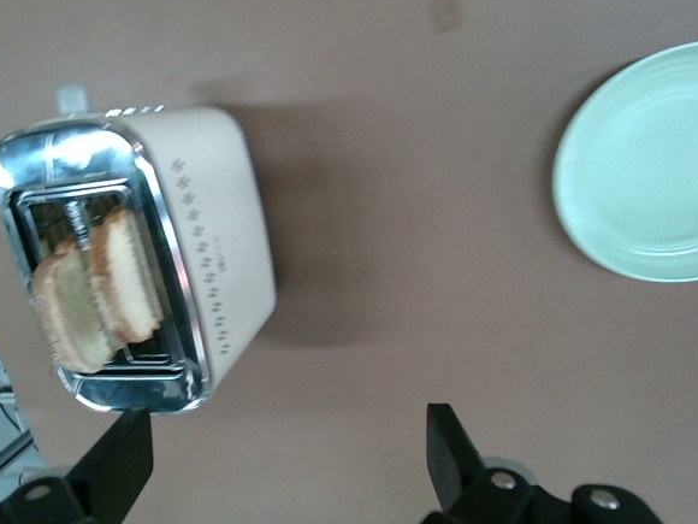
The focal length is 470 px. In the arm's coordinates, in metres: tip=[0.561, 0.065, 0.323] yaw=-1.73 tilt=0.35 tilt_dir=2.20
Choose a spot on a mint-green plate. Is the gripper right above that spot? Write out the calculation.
Mint-green plate: at (628, 157)
Where the gripper would land: (394, 194)
Gap right in the picture ≈ 0.202 m
Gap up in the picture ≈ 0.044 m
Picture right, in the arm's axes = (cos(yaw), sin(yaw)) = (cos(-1.73), sin(-1.73)) = (-0.159, -0.987)
Picture up, in the arm's axes = (-sin(yaw), cos(yaw)) = (0.987, -0.159)
Move = gap right × picture right + gap up × picture up = 0.202 × (-0.159, -0.987) + 0.044 × (0.987, -0.159) = (0.011, -0.206) m
Goal = tip + move = (0.561, 0.065) + (0.011, -0.206) = (0.572, -0.141) m
Length of the move = √(0.011² + (-0.206)²) = 0.206 m
Lined up (within 0.02 m)? 0.206 ≥ 0.02, so no
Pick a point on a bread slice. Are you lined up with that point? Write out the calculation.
Bread slice: at (126, 300)
Where the gripper would land: (394, 194)
Gap right in the picture ≈ -0.171 m
Gap up in the picture ≈ -0.039 m
Picture right, in the arm's axes = (cos(yaw), sin(yaw)) = (cos(-1.73), sin(-1.73)) = (-0.159, -0.987)
Picture up, in the arm's axes = (-sin(yaw), cos(yaw)) = (0.987, -0.159)
Move = gap right × picture right + gap up × picture up = -0.171 × (-0.159, -0.987) + (-0.039) × (0.987, -0.159) = (-0.011, 0.175) m
Goal = tip + move = (0.561, 0.065) + (-0.011, 0.175) = (0.550, 0.240) m
Length of the move = √((-0.011)² + 0.175²) = 0.175 m
Lined up (within 0.02 m)? 0.175 ≥ 0.02, so no
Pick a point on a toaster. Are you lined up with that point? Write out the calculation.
Toaster: at (171, 165)
Where the gripper would land: (394, 194)
Gap right in the picture ≈ -0.149 m
Gap up in the picture ≈ 0.053 m
Picture right, in the arm's axes = (cos(yaw), sin(yaw)) = (cos(-1.73), sin(-1.73)) = (-0.159, -0.987)
Picture up, in the arm's axes = (-sin(yaw), cos(yaw)) = (0.987, -0.159)
Move = gap right × picture right + gap up × picture up = -0.149 × (-0.159, -0.987) + 0.053 × (0.987, -0.159) = (0.076, 0.139) m
Goal = tip + move = (0.561, 0.065) + (0.076, 0.139) = (0.637, 0.204) m
Length of the move = √(0.076² + 0.139²) = 0.158 m
Lined up (within 0.02 m)? 0.158 ≥ 0.02, so no
